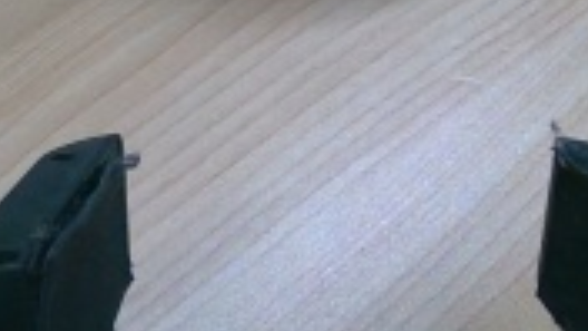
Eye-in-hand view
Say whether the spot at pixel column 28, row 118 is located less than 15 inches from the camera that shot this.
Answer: yes
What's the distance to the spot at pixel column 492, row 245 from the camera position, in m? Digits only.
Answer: 0.16
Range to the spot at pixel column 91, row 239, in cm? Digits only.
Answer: 8
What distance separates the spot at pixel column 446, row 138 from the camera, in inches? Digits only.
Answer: 7
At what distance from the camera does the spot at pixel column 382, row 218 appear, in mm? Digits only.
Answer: 163
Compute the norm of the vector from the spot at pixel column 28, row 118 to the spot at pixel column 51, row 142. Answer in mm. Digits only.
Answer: 12
